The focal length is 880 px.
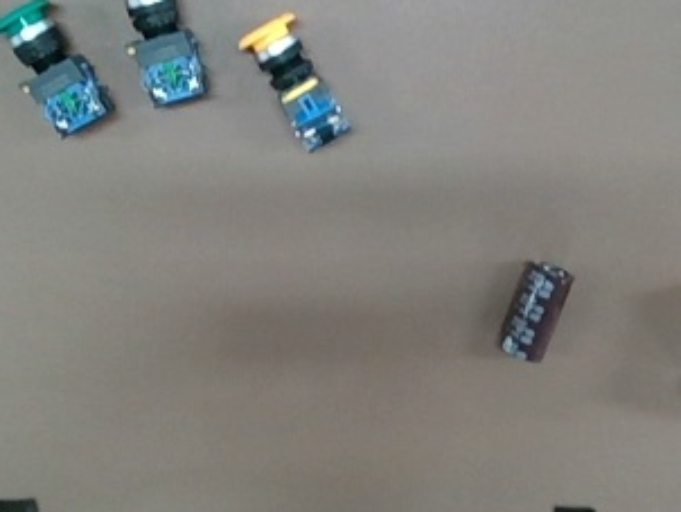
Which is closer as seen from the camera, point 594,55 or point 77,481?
point 594,55

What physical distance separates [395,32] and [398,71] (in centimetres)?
2.4

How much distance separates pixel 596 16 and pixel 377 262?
0.209 m

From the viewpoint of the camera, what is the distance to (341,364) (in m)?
0.594

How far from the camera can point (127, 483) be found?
2.014ft

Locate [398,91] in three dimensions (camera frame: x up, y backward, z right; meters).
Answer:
(0.104, -0.546, 0.036)

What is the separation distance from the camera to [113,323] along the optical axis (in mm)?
583

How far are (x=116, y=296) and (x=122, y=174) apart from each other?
8.1cm

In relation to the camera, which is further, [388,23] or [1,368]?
[1,368]

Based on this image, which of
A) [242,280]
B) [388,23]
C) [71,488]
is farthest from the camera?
[71,488]

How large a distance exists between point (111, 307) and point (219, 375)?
85 millimetres

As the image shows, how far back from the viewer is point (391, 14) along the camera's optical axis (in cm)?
53.3

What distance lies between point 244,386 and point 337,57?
0.228 metres

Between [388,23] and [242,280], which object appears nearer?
[388,23]

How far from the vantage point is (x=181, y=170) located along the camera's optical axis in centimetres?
55.7

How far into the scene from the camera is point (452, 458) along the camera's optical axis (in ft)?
2.014

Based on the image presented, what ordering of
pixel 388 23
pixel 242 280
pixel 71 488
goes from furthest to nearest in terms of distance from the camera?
pixel 71 488 > pixel 242 280 > pixel 388 23

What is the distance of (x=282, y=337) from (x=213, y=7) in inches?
8.57

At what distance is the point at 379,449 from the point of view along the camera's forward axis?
2.005 ft

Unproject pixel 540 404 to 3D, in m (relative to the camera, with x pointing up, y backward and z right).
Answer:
(-0.102, -0.605, 0.138)

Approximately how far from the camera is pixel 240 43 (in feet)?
1.682

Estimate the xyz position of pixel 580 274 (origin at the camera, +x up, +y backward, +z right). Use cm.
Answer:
(-1.2, -58.0, 16.0)

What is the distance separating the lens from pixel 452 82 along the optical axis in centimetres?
54.5
